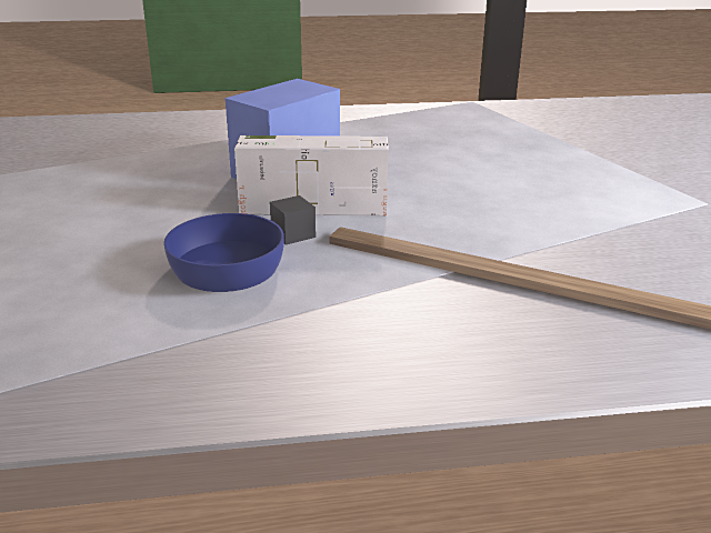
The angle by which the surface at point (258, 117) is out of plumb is 0°.
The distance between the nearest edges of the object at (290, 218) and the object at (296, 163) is 17 mm.
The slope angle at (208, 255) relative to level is 0°.
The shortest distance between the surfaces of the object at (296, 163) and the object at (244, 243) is 43 mm.
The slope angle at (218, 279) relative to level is 77°.
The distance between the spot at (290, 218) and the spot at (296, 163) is 51 mm.
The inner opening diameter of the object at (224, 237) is 72 mm.
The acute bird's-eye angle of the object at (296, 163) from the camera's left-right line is 0°.
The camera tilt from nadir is 62°.
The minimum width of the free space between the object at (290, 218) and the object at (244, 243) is 10 mm.
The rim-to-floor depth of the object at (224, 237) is 18 mm.
